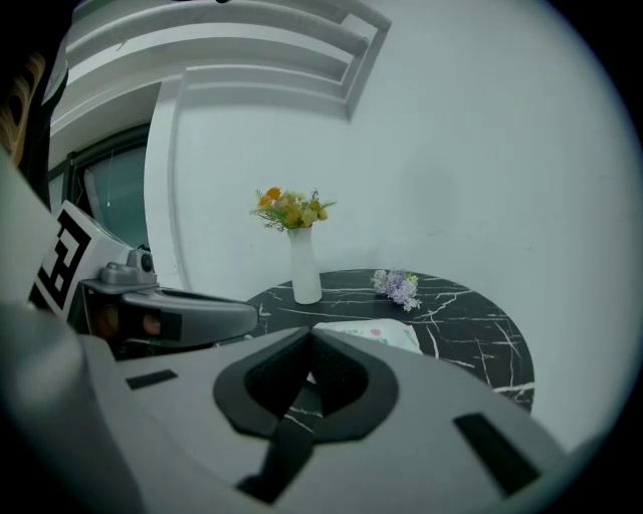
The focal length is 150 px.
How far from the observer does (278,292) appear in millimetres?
588

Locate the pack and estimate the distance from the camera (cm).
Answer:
(381, 333), 23.2 cm

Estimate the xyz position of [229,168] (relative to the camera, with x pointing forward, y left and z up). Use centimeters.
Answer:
(54.8, 36.6, 37.5)

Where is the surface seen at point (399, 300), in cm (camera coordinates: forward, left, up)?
(38.3, -23.6, -12.7)

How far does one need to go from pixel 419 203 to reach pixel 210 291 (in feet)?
3.157

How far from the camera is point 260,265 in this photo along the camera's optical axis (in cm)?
65.8

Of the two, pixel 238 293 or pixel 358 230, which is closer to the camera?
pixel 238 293

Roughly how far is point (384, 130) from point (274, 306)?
0.925 meters

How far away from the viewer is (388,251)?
2.427 feet

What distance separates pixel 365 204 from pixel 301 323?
2.413 ft

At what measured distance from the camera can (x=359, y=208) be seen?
84.7 centimetres

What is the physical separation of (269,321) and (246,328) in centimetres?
31.5

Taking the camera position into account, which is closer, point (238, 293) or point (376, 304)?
point (376, 304)

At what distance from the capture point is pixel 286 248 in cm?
70.0

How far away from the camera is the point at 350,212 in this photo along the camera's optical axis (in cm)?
82.6

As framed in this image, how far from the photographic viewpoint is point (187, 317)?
80mm

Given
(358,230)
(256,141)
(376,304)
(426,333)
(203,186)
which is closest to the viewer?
(426,333)

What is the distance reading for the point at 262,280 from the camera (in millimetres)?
668
